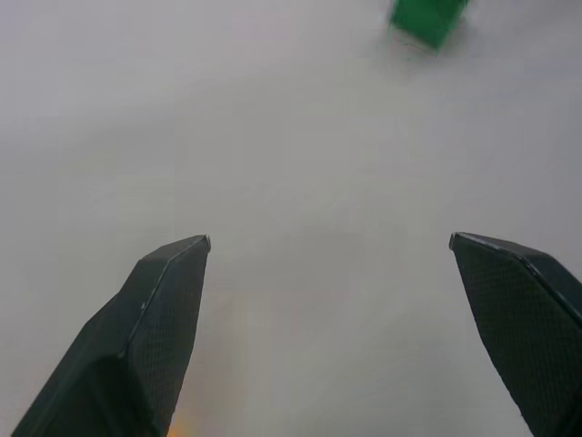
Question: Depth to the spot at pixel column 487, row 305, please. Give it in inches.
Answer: That's 3 in.

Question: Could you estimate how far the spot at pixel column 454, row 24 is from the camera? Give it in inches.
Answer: About 7 in.

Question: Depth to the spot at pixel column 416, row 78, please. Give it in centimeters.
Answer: 17 cm.

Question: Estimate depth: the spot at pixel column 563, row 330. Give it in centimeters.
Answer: The depth is 6 cm.

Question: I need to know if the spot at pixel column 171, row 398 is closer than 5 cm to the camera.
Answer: No

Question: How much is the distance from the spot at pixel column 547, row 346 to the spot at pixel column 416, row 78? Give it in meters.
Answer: Roughly 0.14 m in a straight line.

